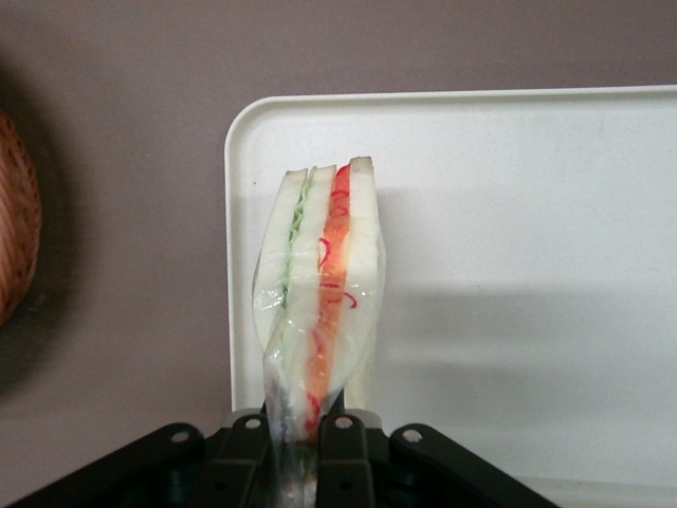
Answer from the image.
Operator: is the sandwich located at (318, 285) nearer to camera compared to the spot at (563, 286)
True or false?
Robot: True
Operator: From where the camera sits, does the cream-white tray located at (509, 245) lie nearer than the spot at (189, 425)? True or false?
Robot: False
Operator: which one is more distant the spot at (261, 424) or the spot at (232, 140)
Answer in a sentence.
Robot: The spot at (232, 140) is further away.
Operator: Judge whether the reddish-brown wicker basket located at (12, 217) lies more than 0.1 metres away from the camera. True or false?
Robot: True
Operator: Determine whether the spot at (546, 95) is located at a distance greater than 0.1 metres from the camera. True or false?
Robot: True
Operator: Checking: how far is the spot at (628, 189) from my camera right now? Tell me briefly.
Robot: Around 0.249 metres.
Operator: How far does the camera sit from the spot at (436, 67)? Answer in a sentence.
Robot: I'd say 0.255 metres.
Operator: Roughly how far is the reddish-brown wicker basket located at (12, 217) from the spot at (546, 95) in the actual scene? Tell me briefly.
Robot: Best guess: 0.319 metres.
